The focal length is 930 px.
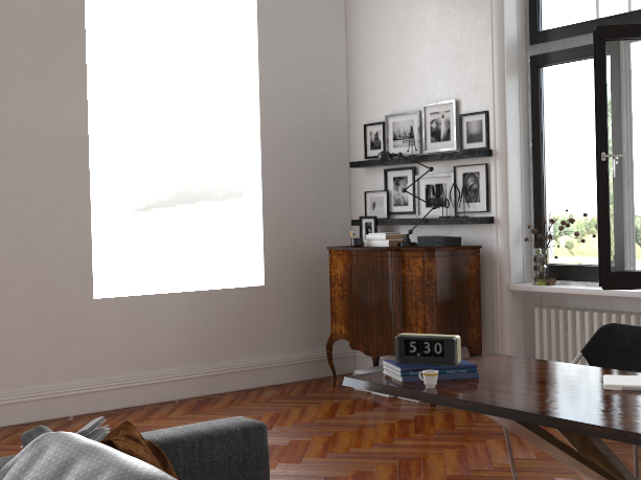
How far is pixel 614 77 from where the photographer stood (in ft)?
20.7

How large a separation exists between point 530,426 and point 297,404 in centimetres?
366

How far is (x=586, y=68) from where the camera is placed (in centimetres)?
706

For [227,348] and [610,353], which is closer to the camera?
[610,353]

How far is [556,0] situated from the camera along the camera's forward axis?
7.24 meters

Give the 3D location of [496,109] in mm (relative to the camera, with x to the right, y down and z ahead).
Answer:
(1353, -1014, 7323)

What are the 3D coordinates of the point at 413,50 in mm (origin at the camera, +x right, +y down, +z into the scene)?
(790, -1620, 8019)

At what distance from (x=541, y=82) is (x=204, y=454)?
484cm

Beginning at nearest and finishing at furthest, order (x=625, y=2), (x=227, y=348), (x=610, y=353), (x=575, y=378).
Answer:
(x=575, y=378)
(x=610, y=353)
(x=625, y=2)
(x=227, y=348)

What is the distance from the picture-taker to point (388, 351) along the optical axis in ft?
24.2

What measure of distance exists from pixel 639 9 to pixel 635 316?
7.01 ft

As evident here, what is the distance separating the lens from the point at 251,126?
8157 mm

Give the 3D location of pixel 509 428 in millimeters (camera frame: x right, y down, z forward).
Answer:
(768, 768, 3878)

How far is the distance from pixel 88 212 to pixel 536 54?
3.69 meters

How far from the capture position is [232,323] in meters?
7.88

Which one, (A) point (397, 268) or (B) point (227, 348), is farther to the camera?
(B) point (227, 348)

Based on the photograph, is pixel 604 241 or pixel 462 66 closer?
pixel 604 241

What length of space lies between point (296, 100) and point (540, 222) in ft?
7.86

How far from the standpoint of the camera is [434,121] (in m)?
7.82

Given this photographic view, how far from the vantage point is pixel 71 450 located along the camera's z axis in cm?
273

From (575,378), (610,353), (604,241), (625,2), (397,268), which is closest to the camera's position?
(575,378)

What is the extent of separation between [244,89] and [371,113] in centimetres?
118

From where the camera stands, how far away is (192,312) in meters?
7.63
